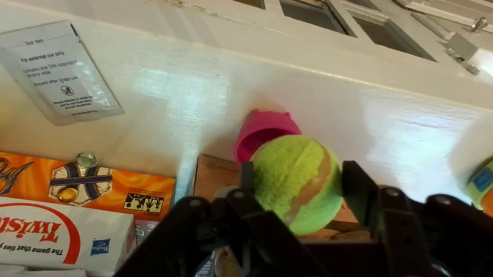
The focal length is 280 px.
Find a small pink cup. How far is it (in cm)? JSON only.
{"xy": [270, 122], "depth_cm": 21.3}
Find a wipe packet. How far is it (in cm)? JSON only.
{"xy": [61, 76], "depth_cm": 21.0}
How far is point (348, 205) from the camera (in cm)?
15.8
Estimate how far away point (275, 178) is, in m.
0.157
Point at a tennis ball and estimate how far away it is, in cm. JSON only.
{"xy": [294, 188], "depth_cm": 15.3}
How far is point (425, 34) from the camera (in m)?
0.517
